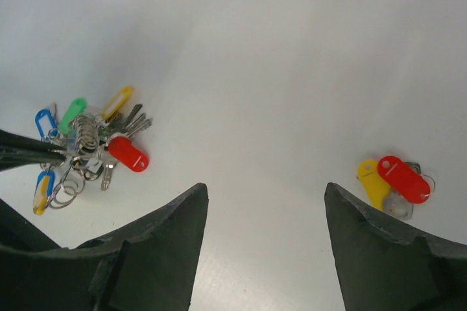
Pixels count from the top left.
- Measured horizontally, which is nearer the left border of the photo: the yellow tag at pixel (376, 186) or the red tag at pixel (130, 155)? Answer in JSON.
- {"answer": "the red tag"}
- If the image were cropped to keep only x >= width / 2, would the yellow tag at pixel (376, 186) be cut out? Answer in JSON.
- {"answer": "no"}
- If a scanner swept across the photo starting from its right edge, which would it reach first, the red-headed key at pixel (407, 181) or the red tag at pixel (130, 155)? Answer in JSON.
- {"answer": "the red-headed key"}
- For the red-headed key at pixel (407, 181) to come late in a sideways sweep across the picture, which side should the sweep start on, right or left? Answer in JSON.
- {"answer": "left"}
